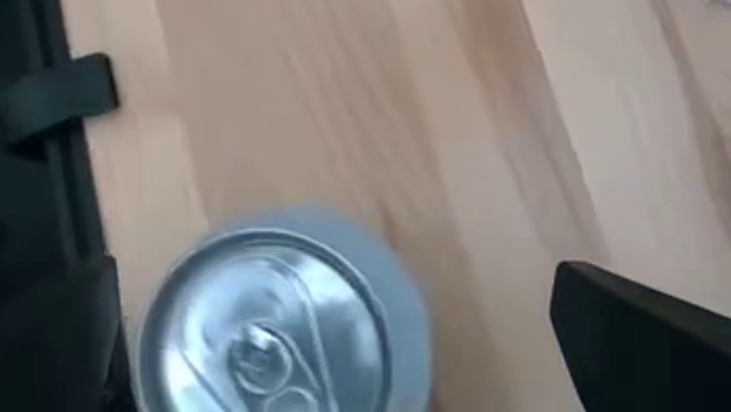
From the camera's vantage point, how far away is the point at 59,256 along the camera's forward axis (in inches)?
10.67

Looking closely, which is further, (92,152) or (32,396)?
(92,152)

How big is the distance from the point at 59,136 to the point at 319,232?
185 millimetres

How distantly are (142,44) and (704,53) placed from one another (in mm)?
217

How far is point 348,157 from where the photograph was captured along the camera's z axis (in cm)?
26.2

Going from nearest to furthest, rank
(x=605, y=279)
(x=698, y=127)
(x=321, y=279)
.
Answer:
(x=605, y=279), (x=321, y=279), (x=698, y=127)

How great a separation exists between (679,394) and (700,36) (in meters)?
0.20

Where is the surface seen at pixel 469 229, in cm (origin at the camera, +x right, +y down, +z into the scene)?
(3.7, 0.8, 25.5)

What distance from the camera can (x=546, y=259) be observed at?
9.87 inches

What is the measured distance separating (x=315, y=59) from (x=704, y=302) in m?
0.16

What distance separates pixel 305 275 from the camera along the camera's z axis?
0.14 m

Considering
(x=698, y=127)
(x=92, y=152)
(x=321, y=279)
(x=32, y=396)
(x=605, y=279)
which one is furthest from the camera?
(x=92, y=152)

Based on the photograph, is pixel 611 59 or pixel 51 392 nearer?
pixel 51 392

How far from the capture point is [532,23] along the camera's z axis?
0.26m

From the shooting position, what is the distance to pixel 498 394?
0.25 metres

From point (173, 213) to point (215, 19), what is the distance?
8.3 centimetres

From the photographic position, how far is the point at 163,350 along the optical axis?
14.1 cm

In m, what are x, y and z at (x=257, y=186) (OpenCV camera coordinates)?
(-0.044, -0.008, 0.265)

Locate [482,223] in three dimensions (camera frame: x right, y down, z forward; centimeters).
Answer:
(4.1, 0.6, 25.4)

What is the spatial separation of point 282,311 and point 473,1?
17.0cm

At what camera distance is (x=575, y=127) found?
0.25 meters

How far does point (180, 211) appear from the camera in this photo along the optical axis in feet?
0.88

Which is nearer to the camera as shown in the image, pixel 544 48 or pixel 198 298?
pixel 198 298
